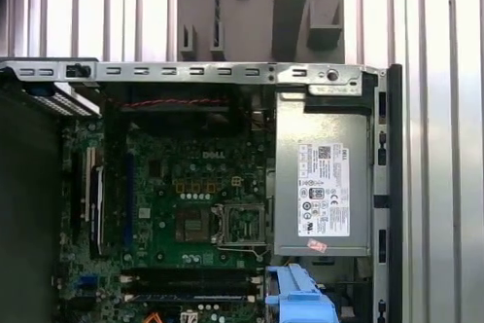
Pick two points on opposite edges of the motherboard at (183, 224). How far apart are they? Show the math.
Physical size ≈ 24.5 cm
Edges: (61, 219), (266, 228)
Size in the image = sqrt((266 - 61)^2 + (228 - 219)^2) = 205 px
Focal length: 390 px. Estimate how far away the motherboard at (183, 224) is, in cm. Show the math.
Depth = focal length * physical size / size in the image = 390 * 24.5 / 205 = 46.6 cm
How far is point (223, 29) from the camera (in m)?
0.46
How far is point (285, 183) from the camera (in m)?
0.32
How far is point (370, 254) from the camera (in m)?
0.32
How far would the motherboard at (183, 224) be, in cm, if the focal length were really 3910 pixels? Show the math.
Depth = focal length * physical size / size in the image = 3910 * 24.5 / 205 = 467.3 cm
